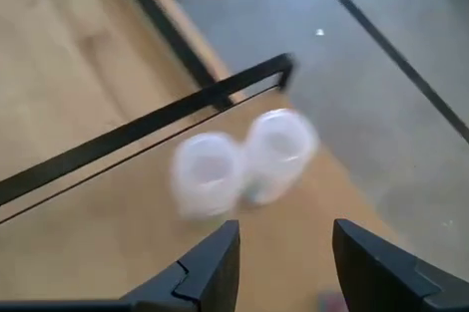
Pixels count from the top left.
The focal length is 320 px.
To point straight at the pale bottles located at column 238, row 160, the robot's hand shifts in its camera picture up.
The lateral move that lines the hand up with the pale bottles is 0.8 inches to the left.
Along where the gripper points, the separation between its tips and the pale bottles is 1.7 inches.
